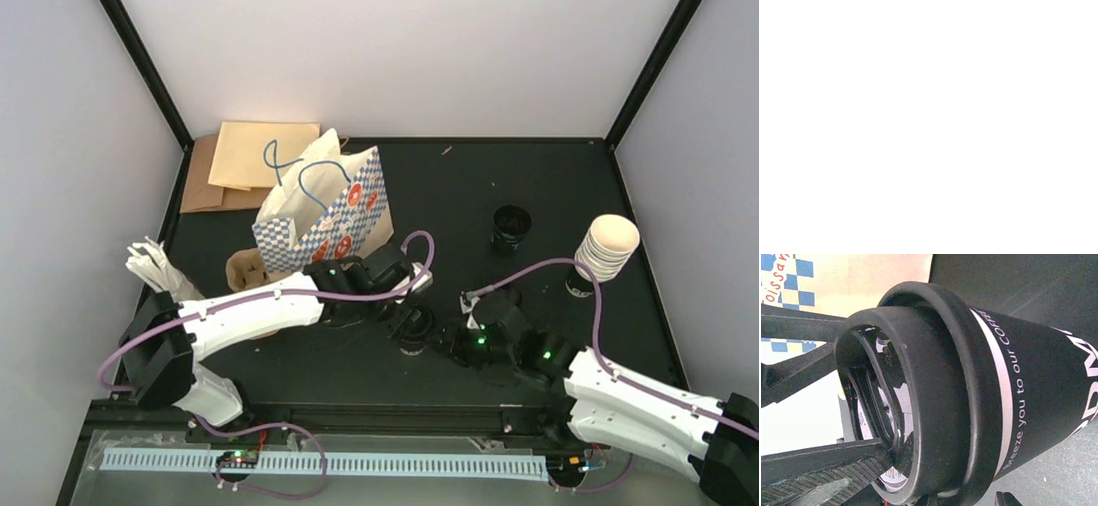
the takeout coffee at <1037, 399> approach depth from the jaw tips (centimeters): 1.0
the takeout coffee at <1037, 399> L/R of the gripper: right
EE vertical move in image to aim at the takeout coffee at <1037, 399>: up
